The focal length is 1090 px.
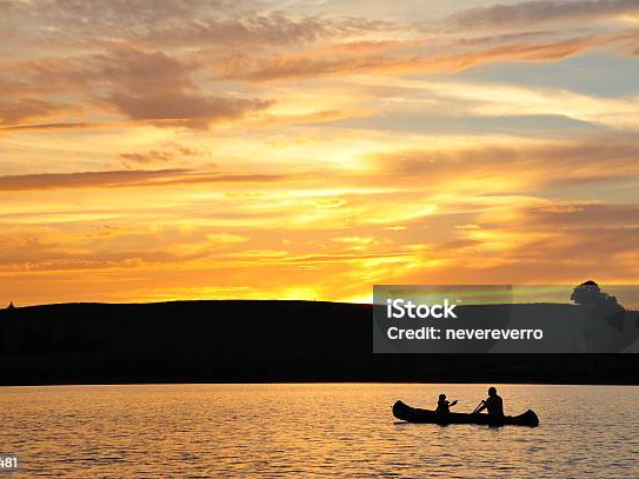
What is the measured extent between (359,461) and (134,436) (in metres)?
23.6

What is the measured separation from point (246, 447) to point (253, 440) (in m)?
4.77

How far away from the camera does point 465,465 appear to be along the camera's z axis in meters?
59.0

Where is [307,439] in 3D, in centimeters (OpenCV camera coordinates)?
(-80, 1354, 7368)

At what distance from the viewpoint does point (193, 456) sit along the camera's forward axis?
211 feet

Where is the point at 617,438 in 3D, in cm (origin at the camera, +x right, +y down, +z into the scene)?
(2054, 1373, 7534)

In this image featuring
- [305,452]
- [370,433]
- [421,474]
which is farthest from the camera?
[370,433]

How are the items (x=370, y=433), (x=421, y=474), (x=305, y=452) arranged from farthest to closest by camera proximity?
(x=370, y=433) > (x=305, y=452) > (x=421, y=474)

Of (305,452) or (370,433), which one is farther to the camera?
(370,433)

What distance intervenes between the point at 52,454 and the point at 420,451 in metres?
21.9

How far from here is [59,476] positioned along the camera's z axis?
178 feet

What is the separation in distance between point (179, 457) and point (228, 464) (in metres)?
5.57

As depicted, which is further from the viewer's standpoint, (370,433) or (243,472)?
(370,433)

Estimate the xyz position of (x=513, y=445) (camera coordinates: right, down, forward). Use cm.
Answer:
(1250, 1327, 7026)

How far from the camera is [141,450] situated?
223 ft

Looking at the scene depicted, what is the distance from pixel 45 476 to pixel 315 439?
932 inches

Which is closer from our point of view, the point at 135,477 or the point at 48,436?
the point at 135,477

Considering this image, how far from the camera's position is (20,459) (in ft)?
201

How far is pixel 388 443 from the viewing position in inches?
2787

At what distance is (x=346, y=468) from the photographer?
187ft

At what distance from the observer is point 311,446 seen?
68872 mm

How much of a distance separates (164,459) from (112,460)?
2.92 metres

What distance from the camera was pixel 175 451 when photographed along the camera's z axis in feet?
221
